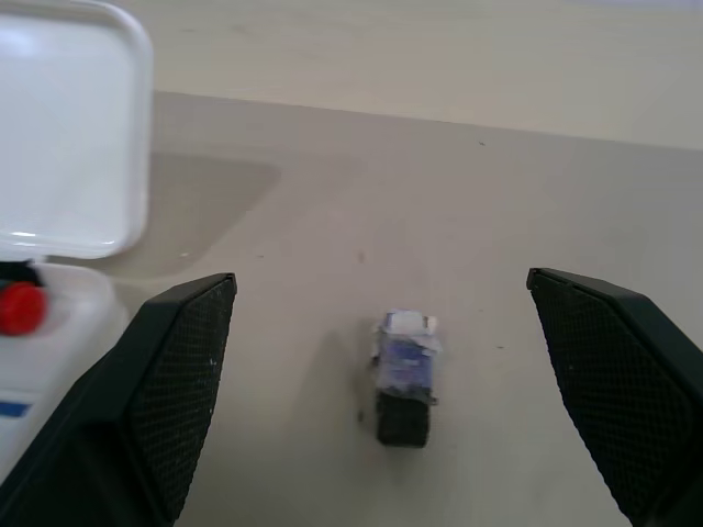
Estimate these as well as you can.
Looking through the camera, the point at (389, 426) is about 130 mm away.
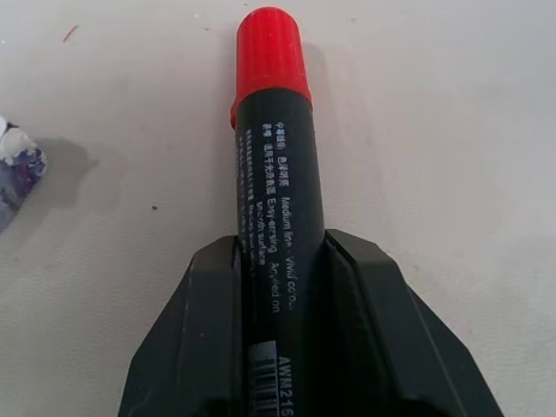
Looking through the camera, the red marker at (276, 162) is about 93 mm away.
